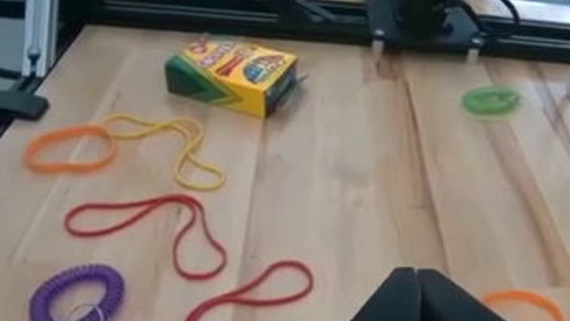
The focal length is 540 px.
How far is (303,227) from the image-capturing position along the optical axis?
377 millimetres

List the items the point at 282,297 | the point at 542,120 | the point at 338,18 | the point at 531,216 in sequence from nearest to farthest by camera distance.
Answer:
the point at 282,297 < the point at 531,216 < the point at 542,120 < the point at 338,18

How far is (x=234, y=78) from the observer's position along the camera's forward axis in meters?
0.48

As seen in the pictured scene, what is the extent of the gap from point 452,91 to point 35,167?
375 mm

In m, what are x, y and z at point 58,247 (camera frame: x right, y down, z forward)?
(-0.141, 0.056, 0.362)

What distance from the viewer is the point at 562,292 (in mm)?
330

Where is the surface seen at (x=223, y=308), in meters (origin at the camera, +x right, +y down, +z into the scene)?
(-0.036, 0.089, 0.324)

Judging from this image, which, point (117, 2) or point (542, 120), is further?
point (117, 2)

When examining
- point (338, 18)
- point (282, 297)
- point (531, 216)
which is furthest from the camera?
point (338, 18)

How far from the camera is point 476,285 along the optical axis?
13.21 inches

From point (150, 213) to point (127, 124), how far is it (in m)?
0.11

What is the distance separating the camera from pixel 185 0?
62.9 cm

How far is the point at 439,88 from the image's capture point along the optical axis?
536 mm

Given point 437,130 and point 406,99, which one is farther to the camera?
point 406,99

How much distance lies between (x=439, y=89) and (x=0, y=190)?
38.6 cm

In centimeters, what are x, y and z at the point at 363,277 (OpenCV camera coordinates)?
(5.2, 7.7, 34.2)

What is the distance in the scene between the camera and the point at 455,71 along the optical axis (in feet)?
1.86

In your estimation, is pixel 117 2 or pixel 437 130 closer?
pixel 437 130

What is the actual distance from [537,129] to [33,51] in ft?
1.54

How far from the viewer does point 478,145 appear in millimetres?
458

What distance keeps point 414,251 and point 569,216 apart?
0.14 meters

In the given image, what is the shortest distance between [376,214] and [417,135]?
0.12 metres

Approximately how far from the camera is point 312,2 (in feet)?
2.09
